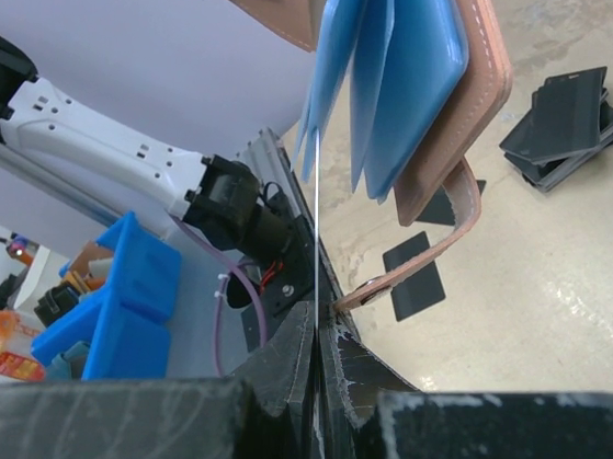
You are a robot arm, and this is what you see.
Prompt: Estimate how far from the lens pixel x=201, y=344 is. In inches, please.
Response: 25.2 in

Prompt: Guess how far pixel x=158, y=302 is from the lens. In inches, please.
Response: 27.8 in

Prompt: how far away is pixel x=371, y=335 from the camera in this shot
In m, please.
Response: 0.460 m

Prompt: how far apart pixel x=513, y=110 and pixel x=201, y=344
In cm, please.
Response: 47.6 cm

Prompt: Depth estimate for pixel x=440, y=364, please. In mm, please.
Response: 395 mm

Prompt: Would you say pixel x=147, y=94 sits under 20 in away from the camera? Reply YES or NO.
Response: NO

